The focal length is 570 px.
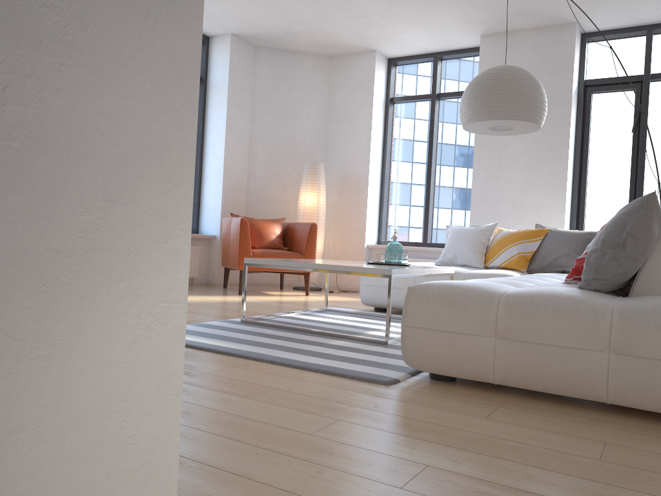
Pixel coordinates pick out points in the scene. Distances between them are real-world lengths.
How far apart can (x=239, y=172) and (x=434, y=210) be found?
2.46 m

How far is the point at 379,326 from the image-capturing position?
13.2 feet

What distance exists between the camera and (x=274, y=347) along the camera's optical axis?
118 inches

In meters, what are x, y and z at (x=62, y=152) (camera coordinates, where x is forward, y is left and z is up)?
(0.63, 0.30, 0.10)

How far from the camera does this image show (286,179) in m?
7.30

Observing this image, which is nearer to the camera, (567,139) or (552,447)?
(552,447)

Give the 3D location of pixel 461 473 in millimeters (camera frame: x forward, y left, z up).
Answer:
(1470, -336, -578)

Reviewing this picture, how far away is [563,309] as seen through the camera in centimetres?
217

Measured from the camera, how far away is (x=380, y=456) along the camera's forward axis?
155 cm

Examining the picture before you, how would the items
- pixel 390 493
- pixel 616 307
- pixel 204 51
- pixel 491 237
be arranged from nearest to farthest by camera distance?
pixel 390 493
pixel 616 307
pixel 491 237
pixel 204 51

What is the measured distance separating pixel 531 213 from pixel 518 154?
0.65 metres

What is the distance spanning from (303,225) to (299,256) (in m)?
0.40

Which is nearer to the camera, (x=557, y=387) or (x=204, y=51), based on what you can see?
(x=557, y=387)

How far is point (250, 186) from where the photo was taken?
7190 millimetres

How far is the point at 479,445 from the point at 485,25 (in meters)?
5.47

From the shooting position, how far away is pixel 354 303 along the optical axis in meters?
5.68

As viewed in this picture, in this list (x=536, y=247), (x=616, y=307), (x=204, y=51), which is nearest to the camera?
(x=616, y=307)

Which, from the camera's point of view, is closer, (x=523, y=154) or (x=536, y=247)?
(x=536, y=247)

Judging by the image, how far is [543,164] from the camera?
19.8 ft

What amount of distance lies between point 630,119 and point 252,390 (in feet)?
18.1

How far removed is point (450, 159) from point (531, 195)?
128cm

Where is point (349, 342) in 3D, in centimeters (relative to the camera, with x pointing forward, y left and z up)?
(328, -11, -54)

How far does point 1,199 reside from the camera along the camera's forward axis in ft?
1.89
